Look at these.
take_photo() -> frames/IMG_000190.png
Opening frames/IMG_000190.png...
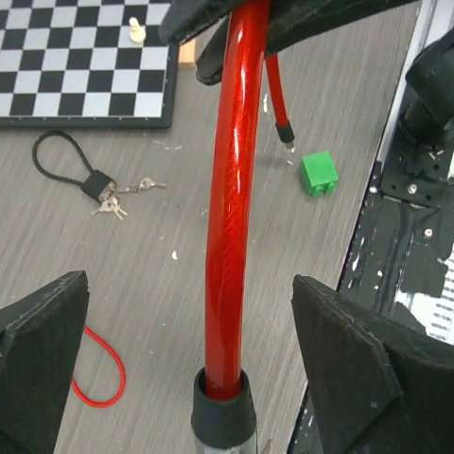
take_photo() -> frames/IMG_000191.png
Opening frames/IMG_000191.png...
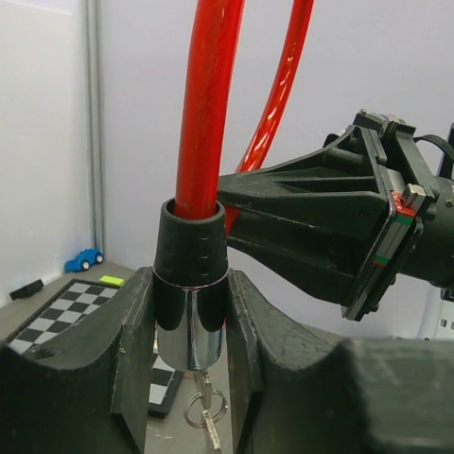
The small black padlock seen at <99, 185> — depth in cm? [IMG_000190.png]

51.9 centimeters

